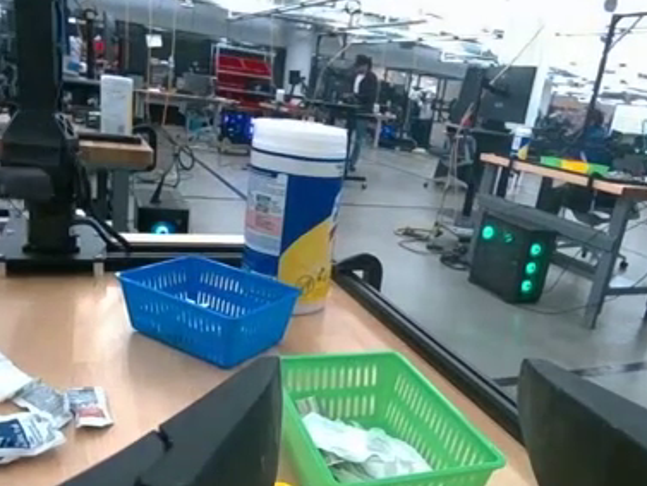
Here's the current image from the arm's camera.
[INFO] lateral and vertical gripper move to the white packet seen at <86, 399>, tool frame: 214 mm to the left, then 175 mm down
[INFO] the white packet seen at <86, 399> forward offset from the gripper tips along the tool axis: 291 mm
